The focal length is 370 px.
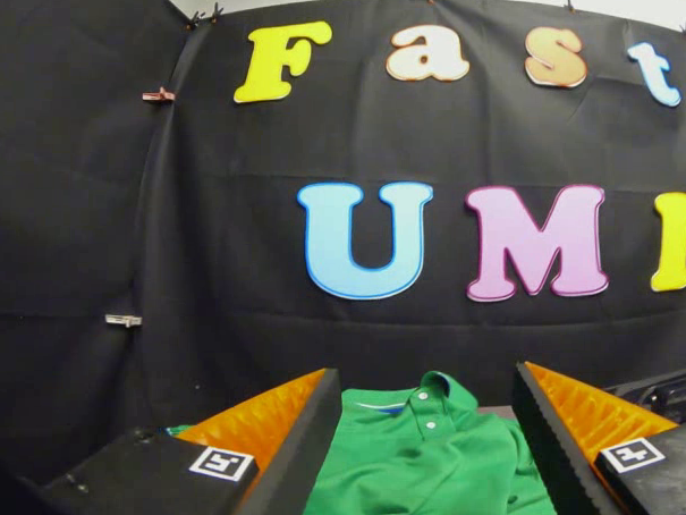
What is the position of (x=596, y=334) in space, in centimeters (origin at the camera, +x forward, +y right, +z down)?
(73.9, 60.1, 24.0)

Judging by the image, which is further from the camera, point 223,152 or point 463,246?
point 223,152

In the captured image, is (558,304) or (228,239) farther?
(228,239)

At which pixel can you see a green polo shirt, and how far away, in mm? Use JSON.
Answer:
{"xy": [422, 476], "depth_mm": 210}

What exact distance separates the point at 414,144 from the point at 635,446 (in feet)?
2.903

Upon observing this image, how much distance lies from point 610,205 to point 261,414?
3.161 feet

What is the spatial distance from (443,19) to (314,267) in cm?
90.2

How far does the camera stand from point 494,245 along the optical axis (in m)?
0.805

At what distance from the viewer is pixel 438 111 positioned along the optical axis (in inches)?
33.38

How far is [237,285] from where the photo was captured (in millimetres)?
908

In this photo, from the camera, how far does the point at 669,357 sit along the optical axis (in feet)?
2.248

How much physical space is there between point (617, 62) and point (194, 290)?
1467 mm

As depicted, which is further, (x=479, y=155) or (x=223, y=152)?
(x=223, y=152)

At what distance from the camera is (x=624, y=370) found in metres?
0.715

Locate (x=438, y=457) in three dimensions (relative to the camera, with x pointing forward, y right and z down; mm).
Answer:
(221, 56, 165)

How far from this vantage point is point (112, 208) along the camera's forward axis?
844 mm

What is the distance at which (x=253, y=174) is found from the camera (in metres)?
0.917

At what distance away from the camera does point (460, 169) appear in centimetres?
83.1
